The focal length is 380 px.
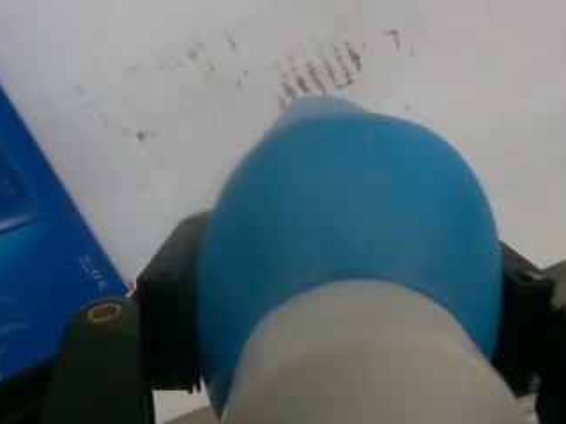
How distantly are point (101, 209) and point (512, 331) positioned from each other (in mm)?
320

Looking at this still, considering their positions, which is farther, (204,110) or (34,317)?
(204,110)

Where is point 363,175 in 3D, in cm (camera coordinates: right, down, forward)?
(1.5, -0.7, 7.4)

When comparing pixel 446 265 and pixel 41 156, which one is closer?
pixel 446 265

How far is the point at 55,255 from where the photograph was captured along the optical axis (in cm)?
27.7

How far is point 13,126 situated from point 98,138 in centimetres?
6.0

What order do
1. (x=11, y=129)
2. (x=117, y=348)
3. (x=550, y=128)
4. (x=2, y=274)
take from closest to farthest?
(x=117, y=348) < (x=2, y=274) < (x=11, y=129) < (x=550, y=128)

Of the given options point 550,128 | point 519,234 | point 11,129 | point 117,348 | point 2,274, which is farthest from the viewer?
point 519,234

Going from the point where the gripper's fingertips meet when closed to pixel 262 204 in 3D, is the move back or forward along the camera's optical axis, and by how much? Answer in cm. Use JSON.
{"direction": "back", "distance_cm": 3.8}

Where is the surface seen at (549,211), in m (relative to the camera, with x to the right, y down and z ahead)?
(0.232, -0.001, 0.331)

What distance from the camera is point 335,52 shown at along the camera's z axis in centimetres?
29.5

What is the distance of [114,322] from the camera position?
0.220 ft

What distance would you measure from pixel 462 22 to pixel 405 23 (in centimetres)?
4.3

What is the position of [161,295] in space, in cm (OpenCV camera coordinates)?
(-2.4, 1.6, 7.5)

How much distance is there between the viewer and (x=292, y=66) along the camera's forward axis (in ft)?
0.975

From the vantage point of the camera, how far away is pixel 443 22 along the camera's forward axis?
0.290m

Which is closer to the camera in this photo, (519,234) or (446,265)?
(446,265)

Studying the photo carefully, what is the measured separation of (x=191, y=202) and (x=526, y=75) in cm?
28.9

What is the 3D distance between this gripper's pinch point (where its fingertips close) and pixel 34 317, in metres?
0.216

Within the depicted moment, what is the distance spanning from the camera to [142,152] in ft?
1.027

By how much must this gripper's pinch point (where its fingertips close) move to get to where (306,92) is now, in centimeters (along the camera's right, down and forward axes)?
(0.8, -10.1, 19.0)

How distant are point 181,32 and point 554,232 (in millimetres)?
357

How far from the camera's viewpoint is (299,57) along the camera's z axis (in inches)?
11.63

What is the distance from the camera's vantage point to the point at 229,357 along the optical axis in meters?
0.073

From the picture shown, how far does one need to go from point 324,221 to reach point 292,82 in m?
0.252

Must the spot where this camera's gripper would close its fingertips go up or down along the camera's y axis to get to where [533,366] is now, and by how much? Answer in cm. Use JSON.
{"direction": "down", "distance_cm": 2.5}

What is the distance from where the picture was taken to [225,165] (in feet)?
1.039
